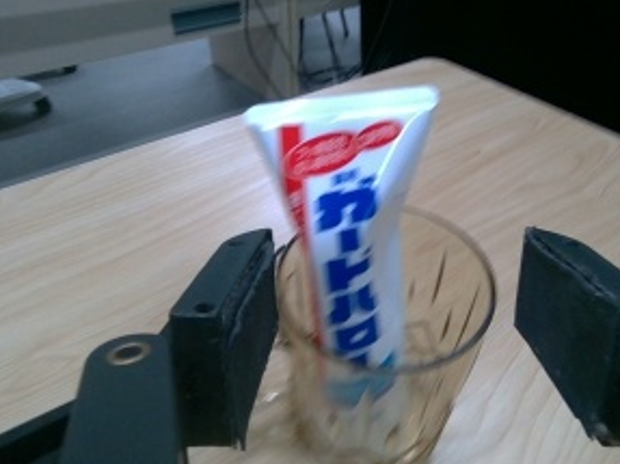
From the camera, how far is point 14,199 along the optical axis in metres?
0.361

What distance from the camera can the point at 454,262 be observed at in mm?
179

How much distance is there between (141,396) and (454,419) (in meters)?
0.201

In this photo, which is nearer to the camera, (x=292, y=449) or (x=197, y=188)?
(x=292, y=449)

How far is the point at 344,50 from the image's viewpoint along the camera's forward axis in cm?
173.9

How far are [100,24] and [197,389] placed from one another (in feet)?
4.496

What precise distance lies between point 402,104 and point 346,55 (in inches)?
67.32

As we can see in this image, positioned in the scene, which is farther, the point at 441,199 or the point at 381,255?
the point at 441,199

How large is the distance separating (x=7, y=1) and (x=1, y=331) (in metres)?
1.115

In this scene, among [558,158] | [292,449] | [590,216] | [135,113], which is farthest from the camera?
[135,113]

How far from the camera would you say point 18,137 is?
159.2cm

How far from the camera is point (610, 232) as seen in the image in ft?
1.069

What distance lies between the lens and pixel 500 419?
0.223 meters

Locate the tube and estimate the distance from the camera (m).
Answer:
[348,214], 0.138 m

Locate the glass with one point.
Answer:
(387, 352)

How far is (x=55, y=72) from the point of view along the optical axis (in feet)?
6.442

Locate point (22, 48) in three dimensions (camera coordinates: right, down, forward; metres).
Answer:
(-0.674, -0.433, 1.163)

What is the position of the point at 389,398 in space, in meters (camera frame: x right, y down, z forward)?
(0.026, 0.053, 0.148)

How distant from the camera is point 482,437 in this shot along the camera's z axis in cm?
21.7
